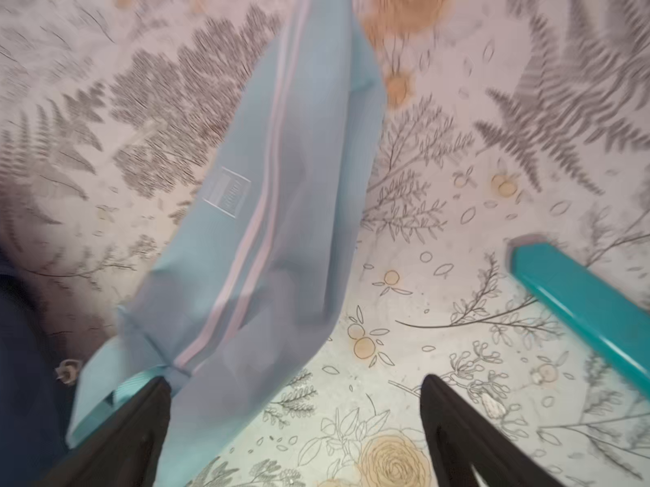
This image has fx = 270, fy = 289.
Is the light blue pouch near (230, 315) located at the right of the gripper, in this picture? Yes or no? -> No.
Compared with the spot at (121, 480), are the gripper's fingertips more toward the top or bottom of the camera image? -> Top.
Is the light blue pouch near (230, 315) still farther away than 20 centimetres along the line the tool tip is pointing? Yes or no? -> No.
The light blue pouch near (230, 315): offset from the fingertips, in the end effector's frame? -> Left 3.9 centimetres, down 3.3 centimetres, forward 7.4 centimetres.
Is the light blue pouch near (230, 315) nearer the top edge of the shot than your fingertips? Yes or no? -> Yes.
